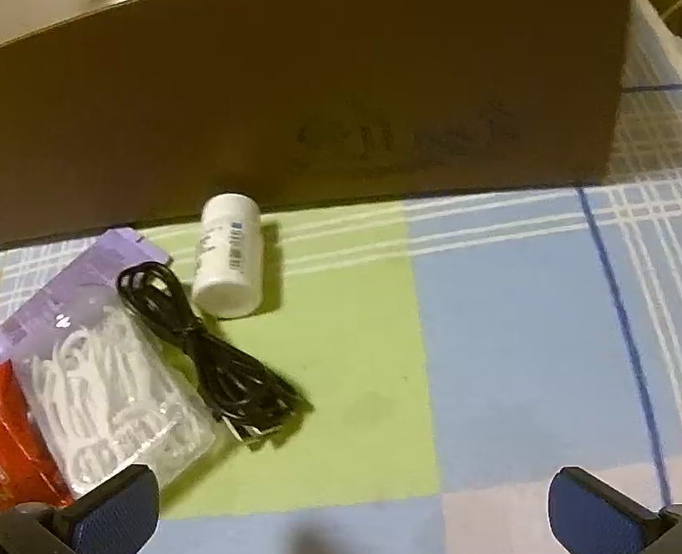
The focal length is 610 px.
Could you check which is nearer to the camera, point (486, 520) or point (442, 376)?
point (486, 520)

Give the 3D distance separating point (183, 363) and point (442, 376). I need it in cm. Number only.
10.3

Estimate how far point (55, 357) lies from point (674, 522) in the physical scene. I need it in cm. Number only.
22.9

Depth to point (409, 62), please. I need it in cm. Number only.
20.1

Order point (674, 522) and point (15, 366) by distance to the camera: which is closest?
point (674, 522)

